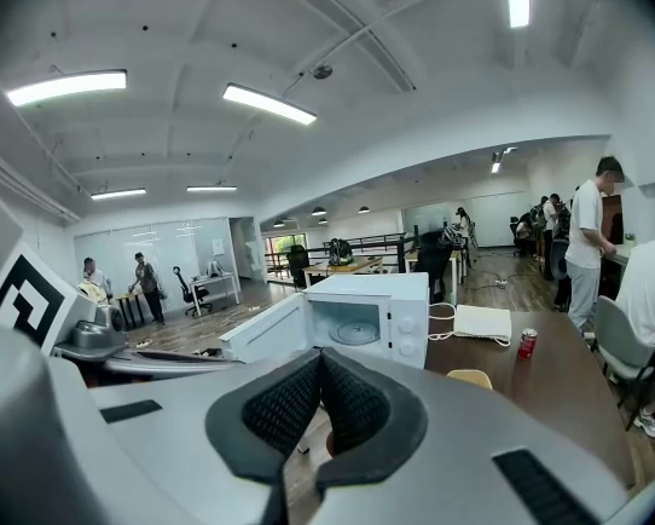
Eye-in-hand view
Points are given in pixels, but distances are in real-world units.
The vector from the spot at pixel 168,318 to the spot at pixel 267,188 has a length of 4.23 m.
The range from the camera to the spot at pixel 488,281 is 2.76 m.
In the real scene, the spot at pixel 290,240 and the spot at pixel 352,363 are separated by 5.51 m, point to point.
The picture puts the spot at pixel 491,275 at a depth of 3.00 m.
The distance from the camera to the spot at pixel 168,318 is 3.17 m.
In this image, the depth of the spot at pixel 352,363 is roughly 0.09 m.
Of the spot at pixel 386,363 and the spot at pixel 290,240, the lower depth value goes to the spot at pixel 386,363.
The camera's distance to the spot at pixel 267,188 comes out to 4.90 m.
